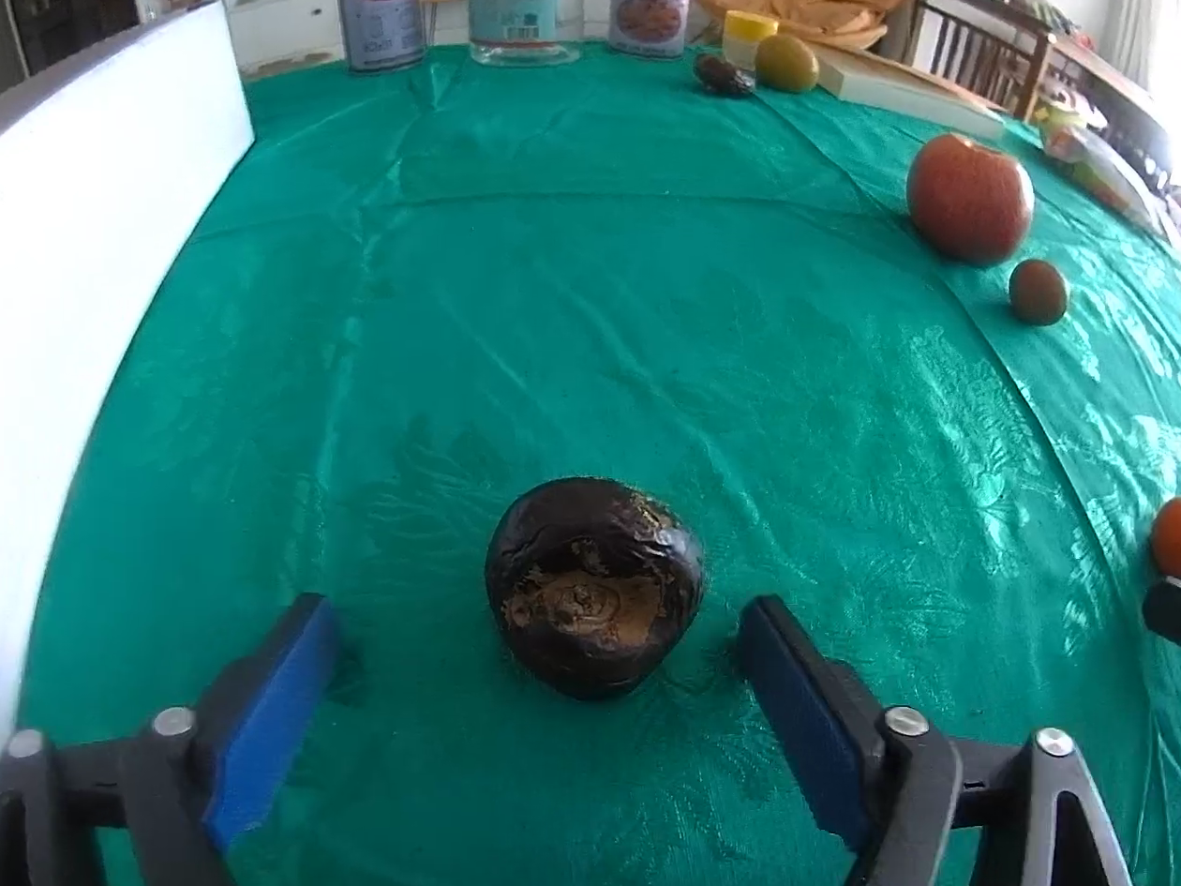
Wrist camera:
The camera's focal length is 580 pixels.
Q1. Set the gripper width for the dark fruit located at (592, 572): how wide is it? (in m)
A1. 0.040 meters

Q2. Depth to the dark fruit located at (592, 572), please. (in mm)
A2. 100 millimeters

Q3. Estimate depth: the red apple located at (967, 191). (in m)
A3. 0.186 meters

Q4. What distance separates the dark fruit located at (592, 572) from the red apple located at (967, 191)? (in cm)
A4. 24.3 centimeters

